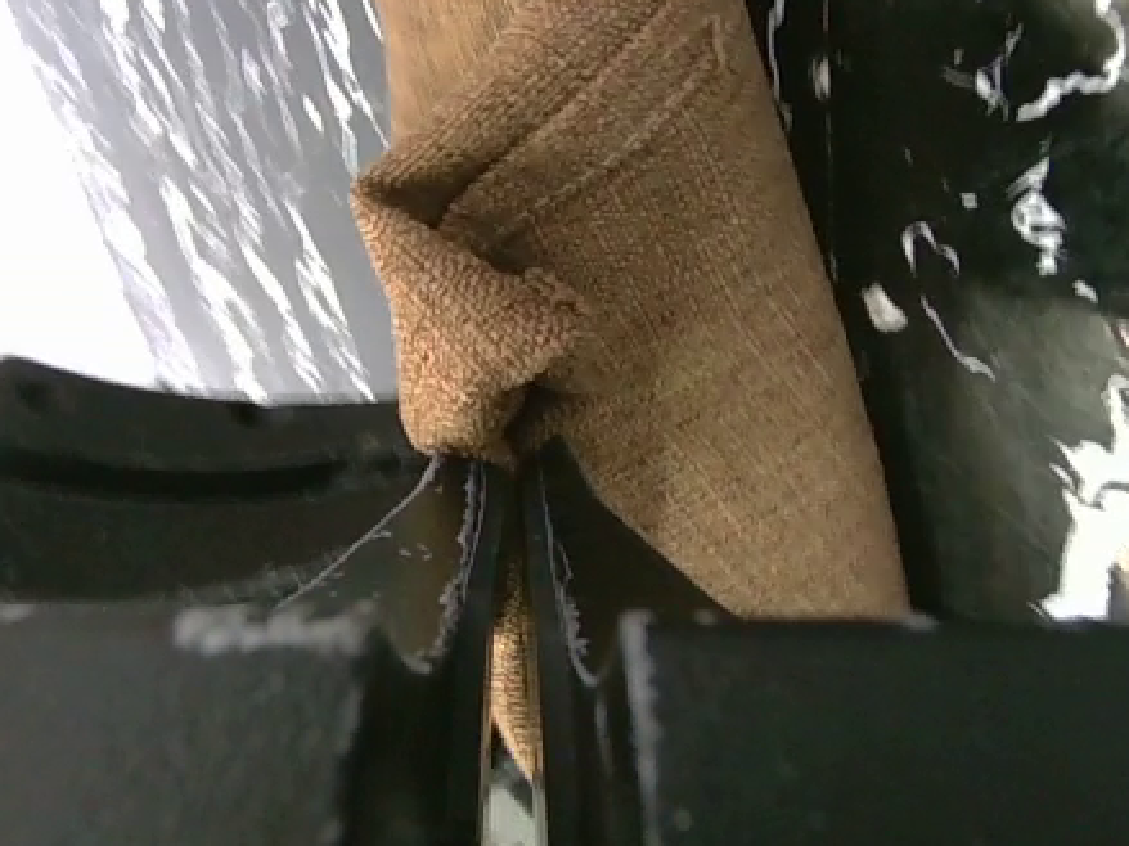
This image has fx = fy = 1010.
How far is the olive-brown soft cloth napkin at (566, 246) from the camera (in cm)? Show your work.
Physical span ≈ 5.8 cm
Edges: (388, 289), (798, 192)
Apparent span = sqrt((798 - 388)^2 + (289 - 192)^2) = 421 px
Depth = focal length * physical span / apparent span = 1010 * 5.8 / 421 = 13.9 cm
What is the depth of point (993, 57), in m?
0.118
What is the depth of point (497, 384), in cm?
12.3
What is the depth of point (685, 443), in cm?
14.3
